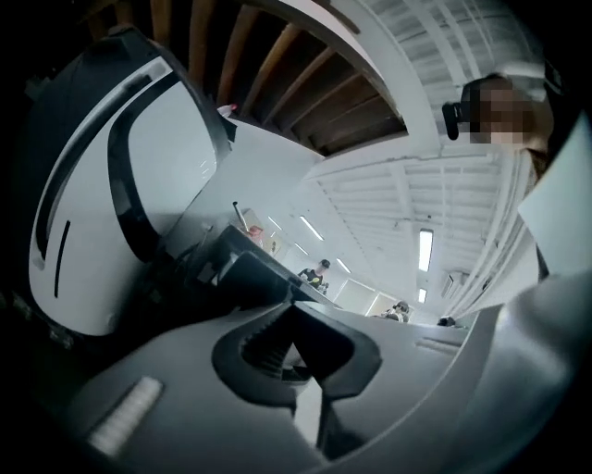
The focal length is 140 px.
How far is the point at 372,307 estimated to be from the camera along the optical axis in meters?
5.514

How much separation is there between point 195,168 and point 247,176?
4.496 feet

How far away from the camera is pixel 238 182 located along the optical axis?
1.541 meters

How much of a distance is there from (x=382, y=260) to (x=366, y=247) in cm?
71.8

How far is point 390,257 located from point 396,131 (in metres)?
3.342

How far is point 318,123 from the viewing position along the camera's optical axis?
52.25 inches

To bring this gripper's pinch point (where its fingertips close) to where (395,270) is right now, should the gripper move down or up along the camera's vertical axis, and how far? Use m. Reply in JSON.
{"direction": "down", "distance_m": 1.088}

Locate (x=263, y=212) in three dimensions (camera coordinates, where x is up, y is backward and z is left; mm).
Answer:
(301, -1820, 383)

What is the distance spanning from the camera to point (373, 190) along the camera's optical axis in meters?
2.145

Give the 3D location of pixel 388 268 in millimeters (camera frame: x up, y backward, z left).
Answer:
(-1118, -4007, -3198)

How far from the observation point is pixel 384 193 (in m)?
2.033

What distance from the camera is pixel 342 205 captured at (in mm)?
3064

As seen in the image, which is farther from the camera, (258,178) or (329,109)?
(258,178)

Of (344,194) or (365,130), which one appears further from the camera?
(344,194)

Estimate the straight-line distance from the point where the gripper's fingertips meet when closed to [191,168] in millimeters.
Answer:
432

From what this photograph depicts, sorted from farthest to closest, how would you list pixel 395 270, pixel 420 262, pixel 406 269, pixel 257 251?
pixel 395 270 → pixel 406 269 → pixel 420 262 → pixel 257 251

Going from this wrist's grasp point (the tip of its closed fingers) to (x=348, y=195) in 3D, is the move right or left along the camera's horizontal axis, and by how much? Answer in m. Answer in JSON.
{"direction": "right", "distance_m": 1.144}

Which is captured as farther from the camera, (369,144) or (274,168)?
(274,168)

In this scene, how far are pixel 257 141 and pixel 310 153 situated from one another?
822 mm

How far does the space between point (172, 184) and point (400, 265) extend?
4.682 meters

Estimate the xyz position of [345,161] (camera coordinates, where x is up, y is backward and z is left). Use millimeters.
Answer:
(1006, -1713, -731)

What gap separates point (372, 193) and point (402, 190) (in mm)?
687

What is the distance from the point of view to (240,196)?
160.6 centimetres

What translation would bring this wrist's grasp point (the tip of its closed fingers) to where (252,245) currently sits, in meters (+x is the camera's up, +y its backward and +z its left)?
(0.034, -0.140, 0.079)

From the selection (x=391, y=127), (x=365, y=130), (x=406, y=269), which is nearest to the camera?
(x=391, y=127)

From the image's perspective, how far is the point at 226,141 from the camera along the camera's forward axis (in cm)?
39.6

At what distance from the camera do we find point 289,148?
1743mm
